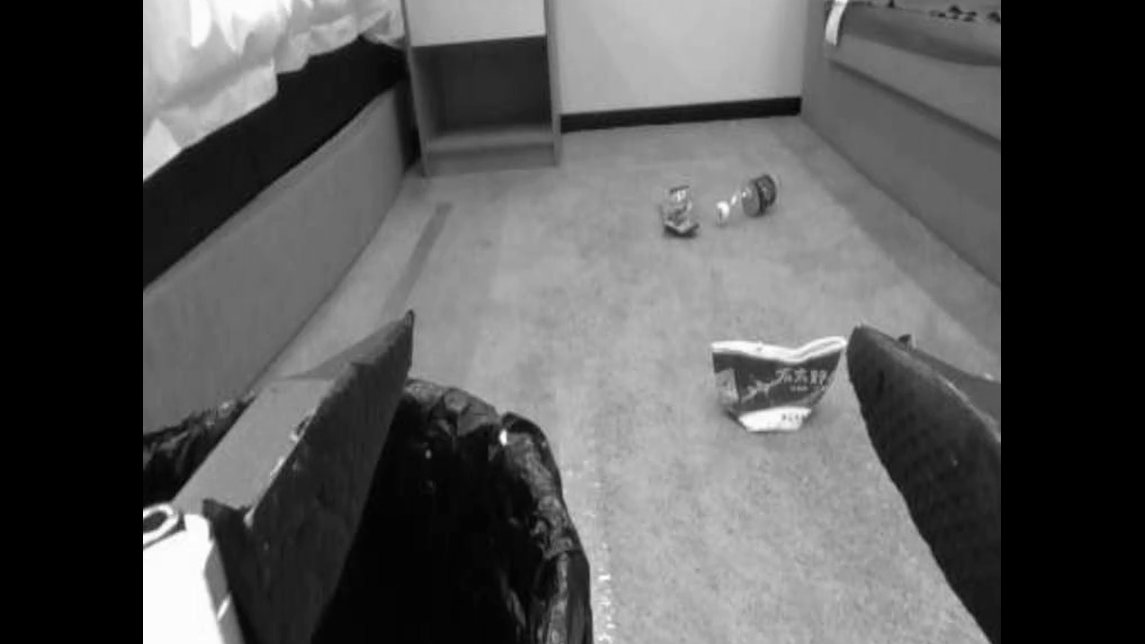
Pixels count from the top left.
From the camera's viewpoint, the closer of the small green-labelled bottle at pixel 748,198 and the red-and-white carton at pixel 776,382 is the red-and-white carton.
